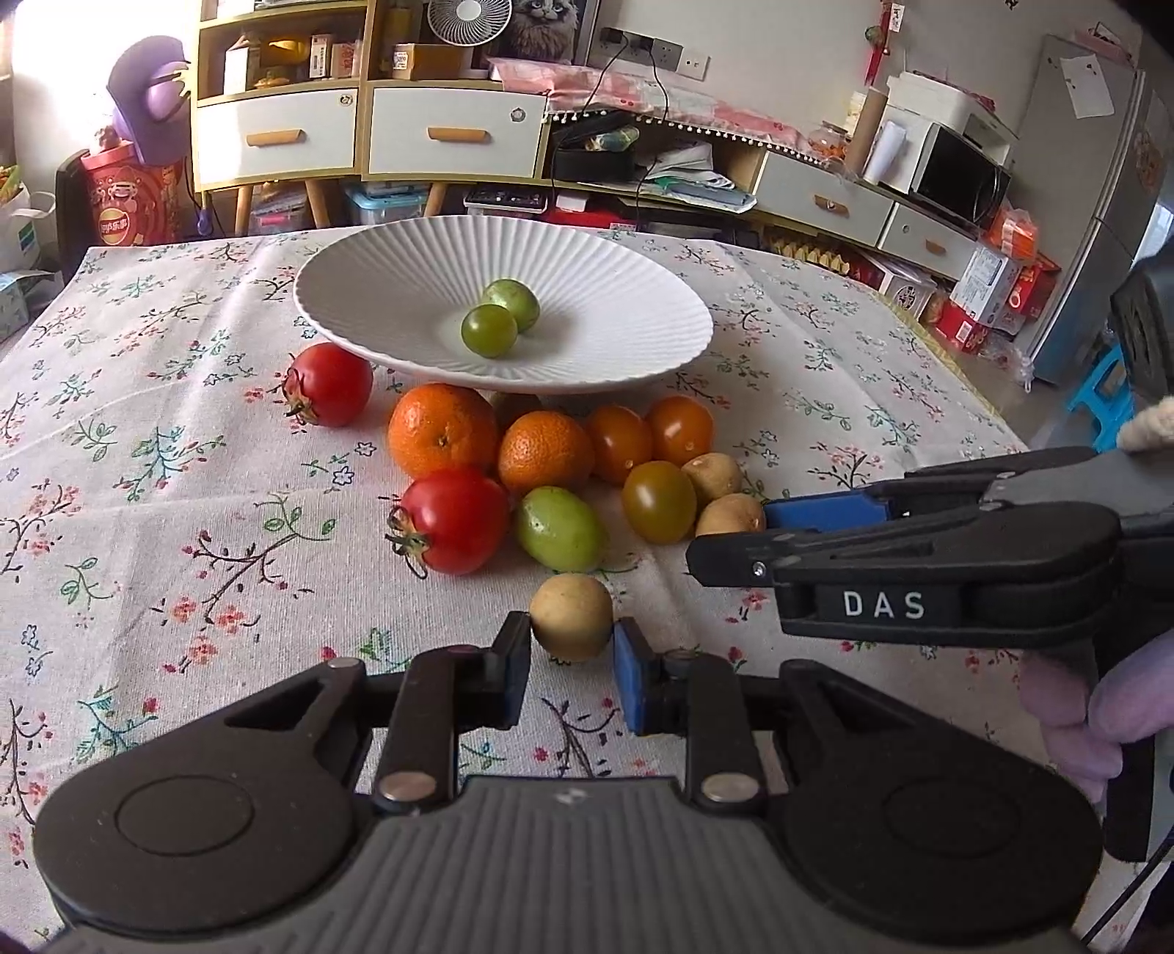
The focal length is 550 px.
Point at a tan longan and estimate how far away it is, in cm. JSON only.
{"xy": [571, 615], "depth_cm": 14.9}
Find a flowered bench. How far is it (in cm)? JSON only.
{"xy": [147, 514], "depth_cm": 17.2}
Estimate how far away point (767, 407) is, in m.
0.29
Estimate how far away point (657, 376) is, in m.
0.21
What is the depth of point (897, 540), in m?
0.11
